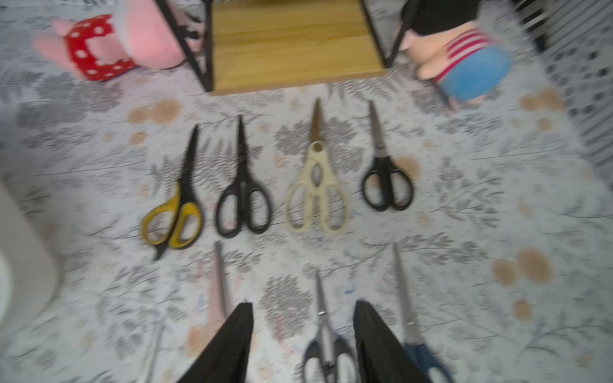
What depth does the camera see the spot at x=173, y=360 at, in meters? 0.227 m
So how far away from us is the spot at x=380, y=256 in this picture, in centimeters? 26.2 cm
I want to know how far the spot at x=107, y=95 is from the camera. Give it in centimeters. 34.4 cm
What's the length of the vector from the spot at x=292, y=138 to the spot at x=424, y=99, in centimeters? 22.0 cm
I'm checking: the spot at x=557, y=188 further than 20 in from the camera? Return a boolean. false
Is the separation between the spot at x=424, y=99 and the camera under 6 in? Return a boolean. false
